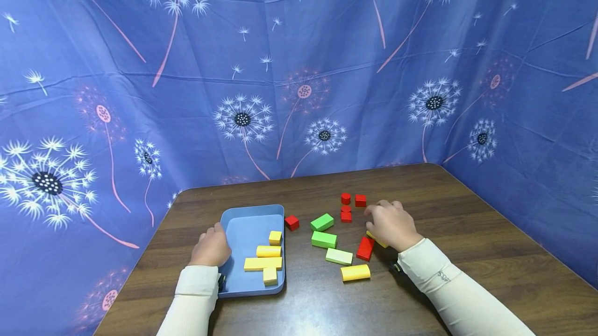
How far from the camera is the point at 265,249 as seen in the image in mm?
544

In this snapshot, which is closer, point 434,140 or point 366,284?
point 366,284

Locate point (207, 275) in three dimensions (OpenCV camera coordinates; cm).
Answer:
(-16.8, 23.2, 42.3)

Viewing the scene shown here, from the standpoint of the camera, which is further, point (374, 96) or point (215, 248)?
point (374, 96)

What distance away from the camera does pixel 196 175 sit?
808mm

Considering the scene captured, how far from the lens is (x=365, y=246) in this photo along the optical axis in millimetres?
546

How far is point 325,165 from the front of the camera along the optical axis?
839mm

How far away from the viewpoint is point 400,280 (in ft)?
1.578

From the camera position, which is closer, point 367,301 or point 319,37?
point 367,301

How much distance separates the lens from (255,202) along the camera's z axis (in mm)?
757

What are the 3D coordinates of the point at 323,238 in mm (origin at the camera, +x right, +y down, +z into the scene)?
(77, 200, 557)

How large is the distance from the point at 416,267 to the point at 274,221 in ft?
1.244

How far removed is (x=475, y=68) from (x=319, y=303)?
0.863m

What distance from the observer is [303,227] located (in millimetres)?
641

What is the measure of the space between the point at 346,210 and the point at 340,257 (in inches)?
6.86

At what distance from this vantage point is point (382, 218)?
0.478 m

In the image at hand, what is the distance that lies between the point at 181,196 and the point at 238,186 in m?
0.215

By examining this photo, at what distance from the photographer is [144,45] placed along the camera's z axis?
53.5cm

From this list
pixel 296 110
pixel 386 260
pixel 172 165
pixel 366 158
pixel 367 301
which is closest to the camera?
pixel 367 301

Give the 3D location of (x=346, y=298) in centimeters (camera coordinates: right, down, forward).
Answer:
(11.1, 30.3, 45.5)

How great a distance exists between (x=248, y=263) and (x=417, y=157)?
2.464 feet

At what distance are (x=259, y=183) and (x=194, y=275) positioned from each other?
472mm

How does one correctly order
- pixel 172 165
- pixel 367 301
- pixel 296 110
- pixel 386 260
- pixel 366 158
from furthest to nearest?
pixel 366 158 > pixel 172 165 > pixel 296 110 > pixel 386 260 > pixel 367 301
